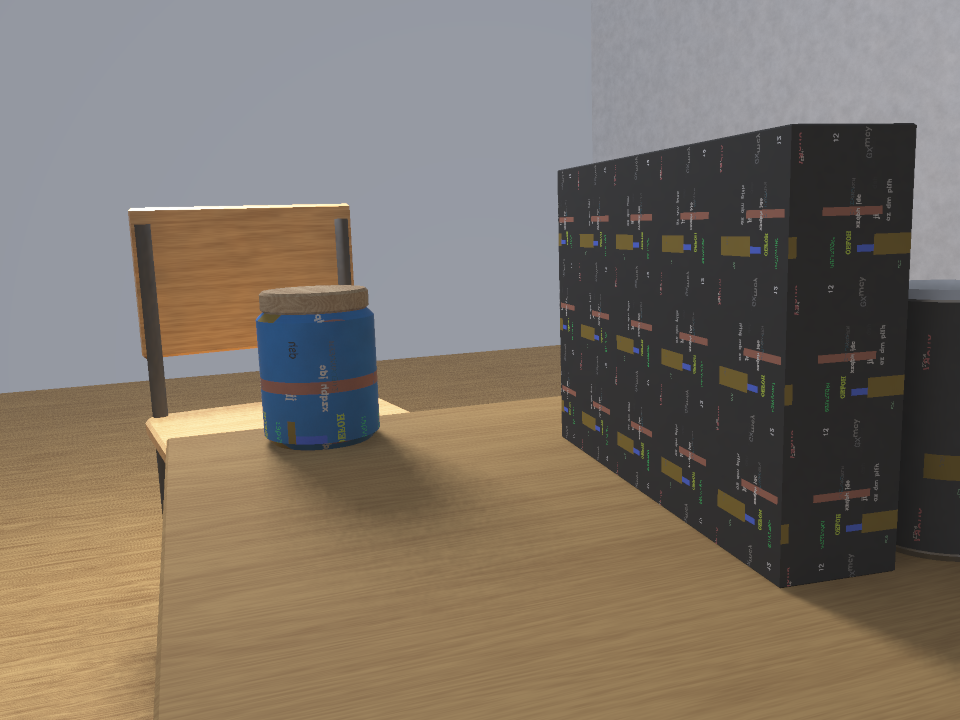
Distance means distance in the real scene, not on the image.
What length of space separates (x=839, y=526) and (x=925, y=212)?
12.716 ft

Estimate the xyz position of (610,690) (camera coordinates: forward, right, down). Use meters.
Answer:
(0.284, 0.044, 0.111)

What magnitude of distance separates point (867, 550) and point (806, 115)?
431.7cm

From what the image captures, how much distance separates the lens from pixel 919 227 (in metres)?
3.743

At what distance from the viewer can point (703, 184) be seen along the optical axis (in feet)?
1.290

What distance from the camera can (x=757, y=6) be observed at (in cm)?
441.0

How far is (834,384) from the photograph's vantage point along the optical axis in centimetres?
34.8

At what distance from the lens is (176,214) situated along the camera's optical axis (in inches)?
61.74

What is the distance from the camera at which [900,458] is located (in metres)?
0.380

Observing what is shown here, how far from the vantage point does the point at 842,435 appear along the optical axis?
35.2 centimetres

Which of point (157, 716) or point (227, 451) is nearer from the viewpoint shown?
point (157, 716)

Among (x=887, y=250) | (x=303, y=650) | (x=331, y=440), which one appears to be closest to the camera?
(x=303, y=650)

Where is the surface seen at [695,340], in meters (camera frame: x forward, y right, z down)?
(0.411, 0.105, -0.010)

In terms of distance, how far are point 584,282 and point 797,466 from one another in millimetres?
231

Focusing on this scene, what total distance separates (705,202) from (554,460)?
0.223 meters

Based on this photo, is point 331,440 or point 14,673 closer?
point 331,440

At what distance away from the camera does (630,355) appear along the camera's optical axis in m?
0.487
